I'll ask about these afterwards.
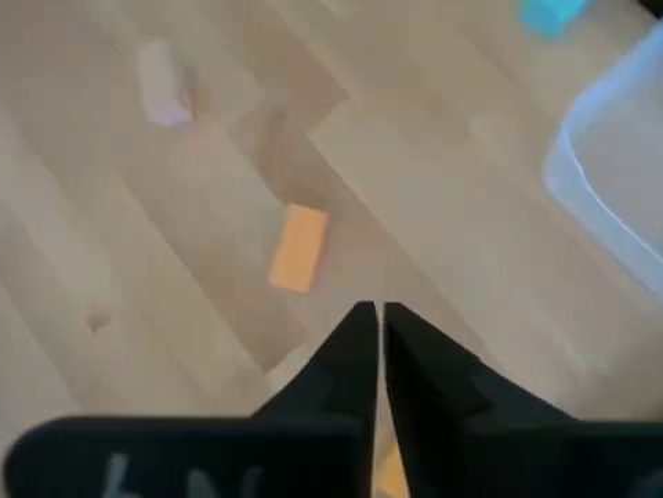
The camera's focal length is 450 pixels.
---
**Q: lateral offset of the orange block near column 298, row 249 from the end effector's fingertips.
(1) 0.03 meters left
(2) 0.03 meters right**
1

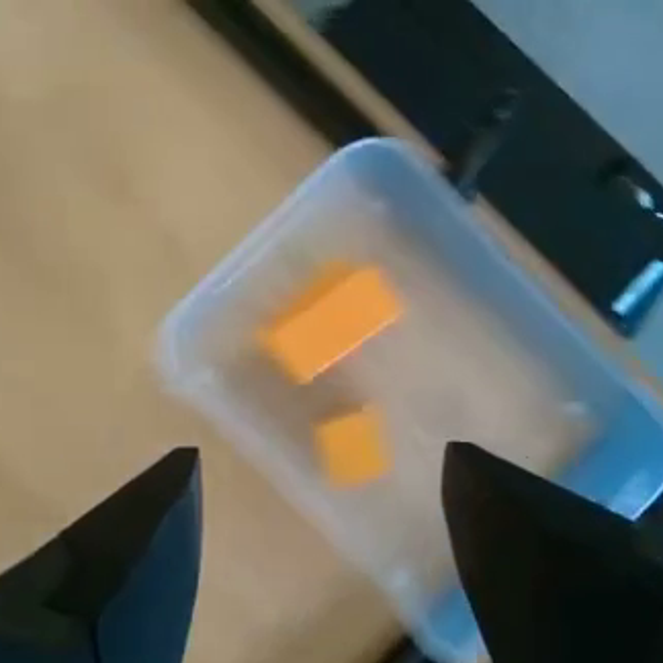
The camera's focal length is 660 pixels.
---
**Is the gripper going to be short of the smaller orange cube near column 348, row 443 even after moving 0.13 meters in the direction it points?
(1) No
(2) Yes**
2

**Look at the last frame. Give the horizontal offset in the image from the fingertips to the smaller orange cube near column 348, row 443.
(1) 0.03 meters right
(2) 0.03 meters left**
1

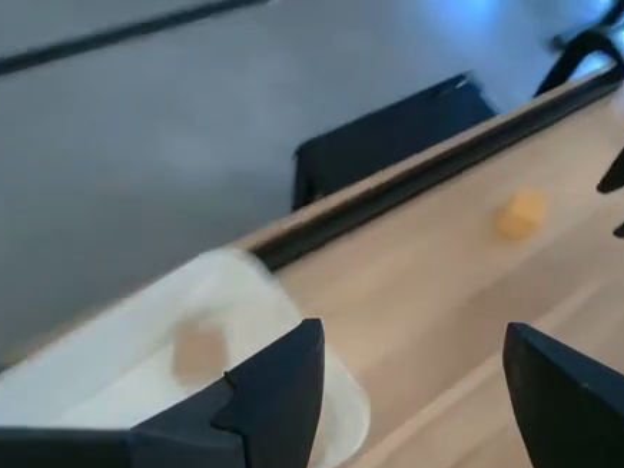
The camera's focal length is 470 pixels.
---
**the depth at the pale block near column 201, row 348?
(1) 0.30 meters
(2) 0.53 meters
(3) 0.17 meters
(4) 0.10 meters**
1

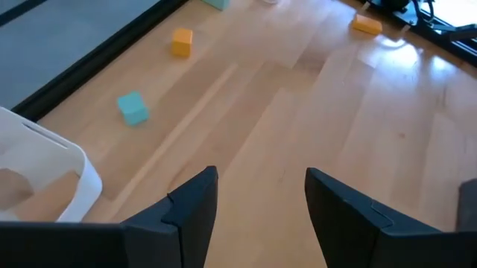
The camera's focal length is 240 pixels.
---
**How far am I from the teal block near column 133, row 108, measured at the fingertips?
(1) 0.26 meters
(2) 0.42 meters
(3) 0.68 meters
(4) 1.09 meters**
1

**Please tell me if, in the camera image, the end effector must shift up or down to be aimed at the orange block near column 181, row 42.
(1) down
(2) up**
2

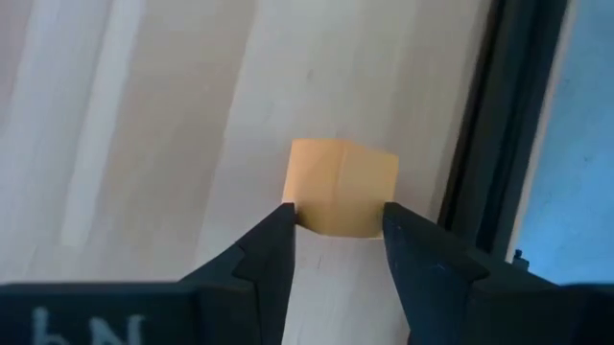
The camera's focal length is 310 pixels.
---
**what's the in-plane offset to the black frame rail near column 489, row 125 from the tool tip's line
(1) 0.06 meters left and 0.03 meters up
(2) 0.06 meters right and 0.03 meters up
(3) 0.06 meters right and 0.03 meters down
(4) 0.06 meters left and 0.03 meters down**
2

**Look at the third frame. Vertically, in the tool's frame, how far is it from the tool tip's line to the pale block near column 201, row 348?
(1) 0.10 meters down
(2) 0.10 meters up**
1

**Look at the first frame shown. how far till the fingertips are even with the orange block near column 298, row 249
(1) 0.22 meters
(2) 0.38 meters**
1

